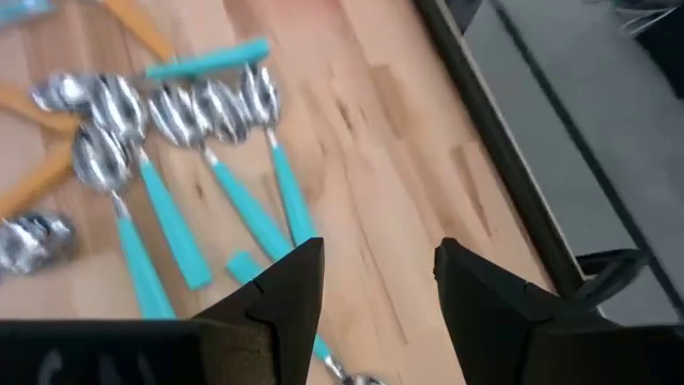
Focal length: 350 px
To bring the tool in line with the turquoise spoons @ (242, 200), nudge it left.
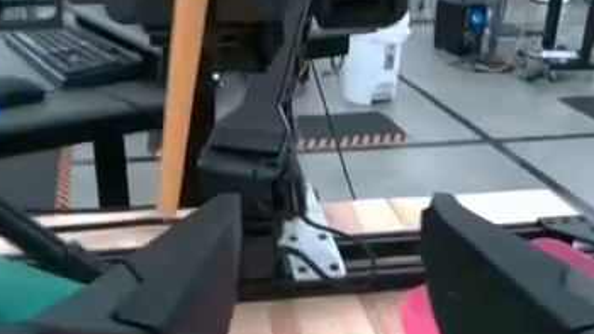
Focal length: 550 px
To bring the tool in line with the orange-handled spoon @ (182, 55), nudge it left.
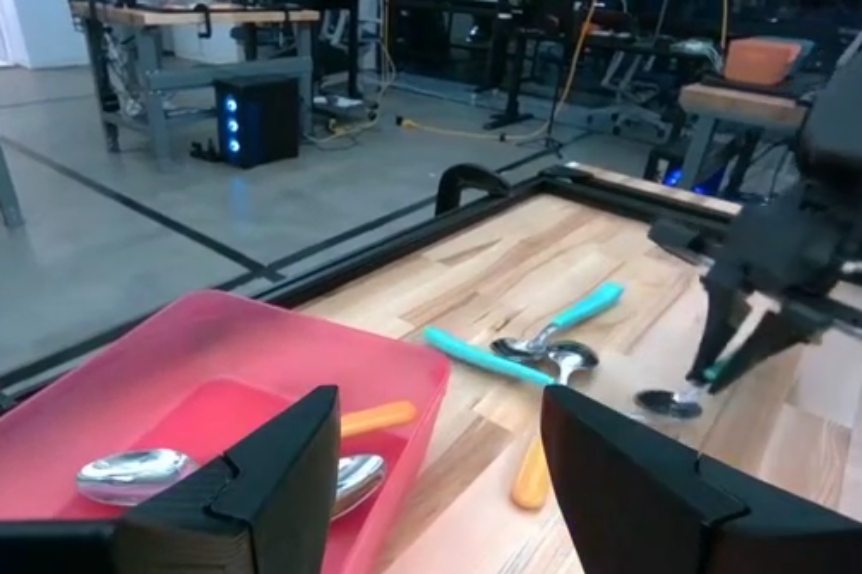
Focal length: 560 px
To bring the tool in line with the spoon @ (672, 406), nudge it right.
